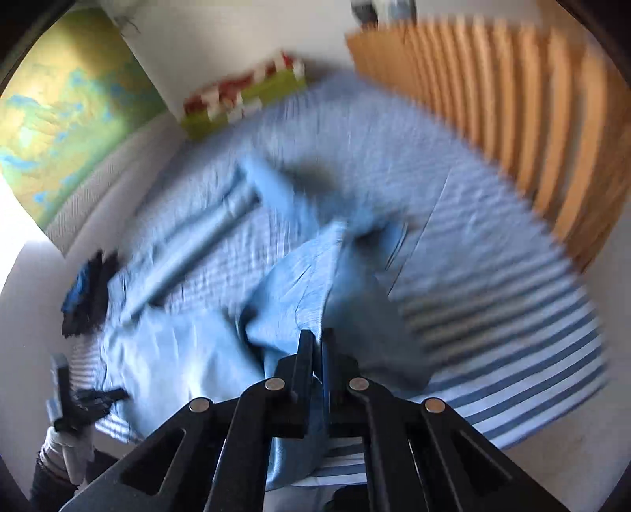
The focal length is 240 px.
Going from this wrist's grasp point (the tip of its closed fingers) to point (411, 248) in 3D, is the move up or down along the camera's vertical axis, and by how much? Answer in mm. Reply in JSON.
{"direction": "up", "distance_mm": 63}

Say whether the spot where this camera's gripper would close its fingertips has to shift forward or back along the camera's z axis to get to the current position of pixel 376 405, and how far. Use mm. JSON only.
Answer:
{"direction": "back", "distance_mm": 60}

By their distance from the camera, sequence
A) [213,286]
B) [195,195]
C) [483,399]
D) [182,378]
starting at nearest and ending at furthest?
[483,399] < [182,378] < [213,286] < [195,195]

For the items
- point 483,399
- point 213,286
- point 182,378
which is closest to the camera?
point 483,399

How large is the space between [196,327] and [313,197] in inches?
10.39

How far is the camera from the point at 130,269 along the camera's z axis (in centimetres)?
52.9

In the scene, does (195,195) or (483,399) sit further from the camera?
(195,195)

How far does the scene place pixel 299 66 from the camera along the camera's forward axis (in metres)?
0.991

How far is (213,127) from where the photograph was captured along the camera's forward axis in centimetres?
124.0

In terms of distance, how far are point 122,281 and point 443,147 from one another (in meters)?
0.842

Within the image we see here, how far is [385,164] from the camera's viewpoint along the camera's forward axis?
411 mm

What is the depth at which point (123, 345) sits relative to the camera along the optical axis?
0.361 metres

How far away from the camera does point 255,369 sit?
255mm

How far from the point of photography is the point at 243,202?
44.9 centimetres

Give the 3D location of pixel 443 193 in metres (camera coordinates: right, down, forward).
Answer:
(0.196, -0.117, 0.326)

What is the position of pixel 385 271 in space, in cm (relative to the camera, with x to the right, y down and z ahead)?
(8.4, 0.3, 29.1)

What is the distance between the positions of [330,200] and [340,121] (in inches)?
15.55

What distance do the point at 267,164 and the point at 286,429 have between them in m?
0.439

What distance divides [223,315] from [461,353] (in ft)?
1.005

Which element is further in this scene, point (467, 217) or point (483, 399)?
point (467, 217)

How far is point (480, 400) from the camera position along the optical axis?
0.173 m

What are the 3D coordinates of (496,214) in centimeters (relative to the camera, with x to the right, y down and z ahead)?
(25.8, -7.9, 27.2)

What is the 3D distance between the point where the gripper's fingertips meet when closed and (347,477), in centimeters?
17.7

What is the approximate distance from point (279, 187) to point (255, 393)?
0.349 m

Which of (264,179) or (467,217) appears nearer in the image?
(467,217)

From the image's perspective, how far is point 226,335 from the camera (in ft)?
0.964

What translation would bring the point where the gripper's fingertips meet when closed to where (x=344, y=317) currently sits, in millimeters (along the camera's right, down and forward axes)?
(19, -2, 45)
